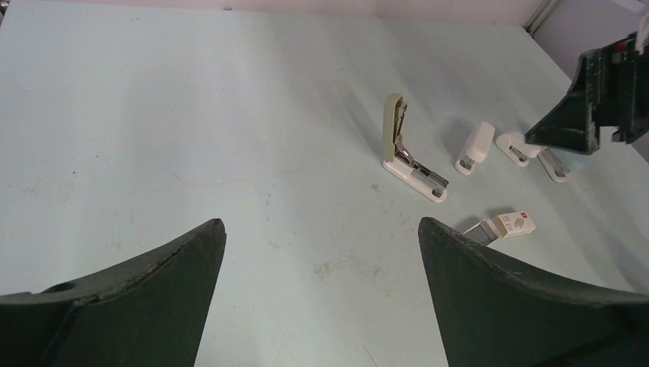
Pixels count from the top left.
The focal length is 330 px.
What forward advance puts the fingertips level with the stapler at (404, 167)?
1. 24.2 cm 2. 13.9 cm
1.
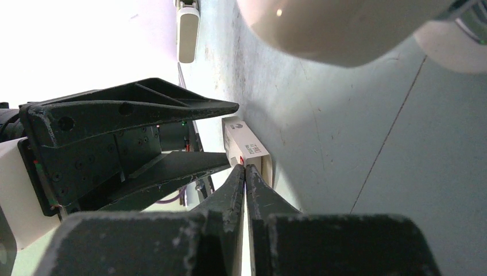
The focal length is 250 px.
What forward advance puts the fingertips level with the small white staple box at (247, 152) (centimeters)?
0.9 cm
